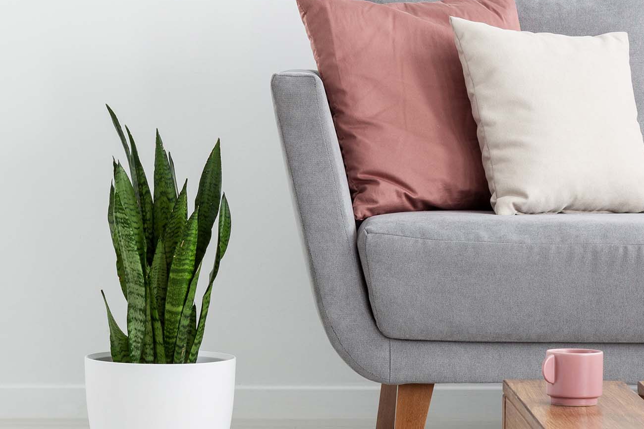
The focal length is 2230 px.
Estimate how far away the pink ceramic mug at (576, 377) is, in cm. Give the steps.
Opposite edges: (542, 374), (603, 374)
Actual span ≈ 10.3 cm
Span in pixels = 603 - 542 = 61 px
Depth = focal length × actual span / span in pixels = 2230 × 10.3 / 61 = 376.5 cm
